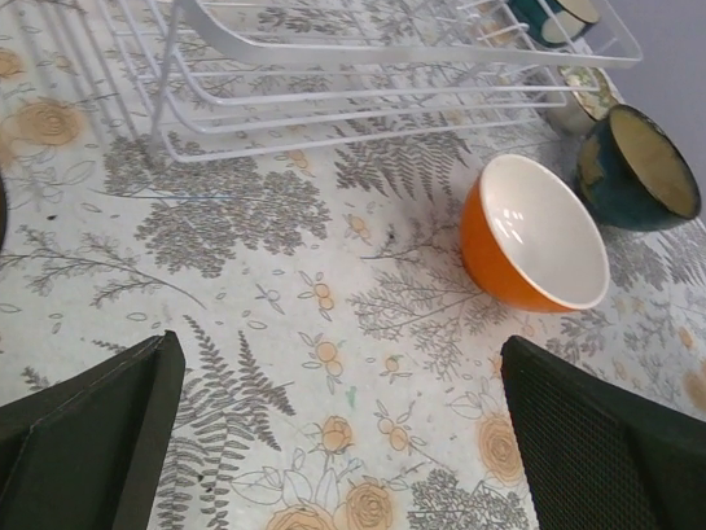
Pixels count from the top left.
the spot at pixel (683, 338) vs the spot at pixel (154, 200) closest: spot at pixel (154, 200)
closest to lens, the spot at pixel (80, 276) or the spot at pixel (556, 131): spot at pixel (80, 276)
nearest pick (the spot at pixel (676, 406), the spot at pixel (652, 65)): spot at pixel (676, 406)
the spot at pixel (417, 26) camera range (cm): 52
